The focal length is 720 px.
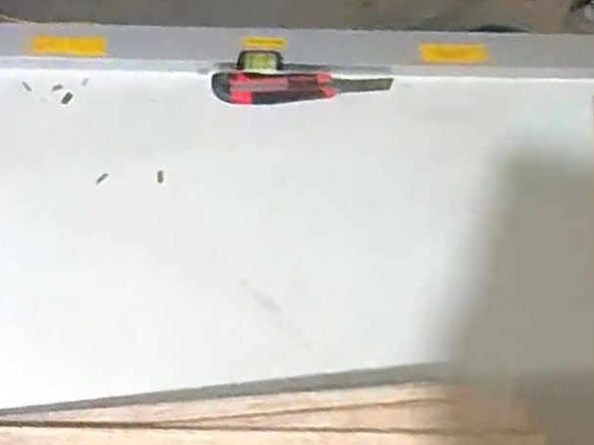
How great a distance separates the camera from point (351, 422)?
61.1cm

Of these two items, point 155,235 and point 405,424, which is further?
point 155,235

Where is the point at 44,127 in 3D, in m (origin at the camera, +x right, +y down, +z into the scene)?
(-0.292, -0.109, 0.806)

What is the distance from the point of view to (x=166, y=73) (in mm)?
837

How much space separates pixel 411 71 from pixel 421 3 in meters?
1.210

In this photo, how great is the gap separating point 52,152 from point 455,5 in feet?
4.744

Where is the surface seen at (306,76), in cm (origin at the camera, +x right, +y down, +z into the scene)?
(1.1, -17.2, 84.7)

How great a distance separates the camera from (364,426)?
1.983ft

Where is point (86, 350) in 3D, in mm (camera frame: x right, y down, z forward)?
(-221, 134, 743)

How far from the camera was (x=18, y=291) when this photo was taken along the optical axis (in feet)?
2.448

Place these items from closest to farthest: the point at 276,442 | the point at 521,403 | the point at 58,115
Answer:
1. the point at 276,442
2. the point at 521,403
3. the point at 58,115

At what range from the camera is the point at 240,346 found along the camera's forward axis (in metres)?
0.756

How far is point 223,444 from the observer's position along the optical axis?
23.86 inches

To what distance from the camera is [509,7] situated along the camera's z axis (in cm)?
191.7

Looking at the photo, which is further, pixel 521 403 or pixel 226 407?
pixel 521 403

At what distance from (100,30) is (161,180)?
8.46 inches

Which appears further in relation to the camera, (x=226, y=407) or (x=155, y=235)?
(x=155, y=235)

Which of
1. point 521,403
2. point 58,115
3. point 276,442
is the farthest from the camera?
point 58,115

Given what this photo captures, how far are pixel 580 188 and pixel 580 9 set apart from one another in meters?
1.316

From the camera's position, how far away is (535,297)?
773 millimetres

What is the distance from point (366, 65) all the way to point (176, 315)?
36.8 centimetres

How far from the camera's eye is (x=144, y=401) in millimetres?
676

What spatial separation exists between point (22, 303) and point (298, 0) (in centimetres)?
158.9
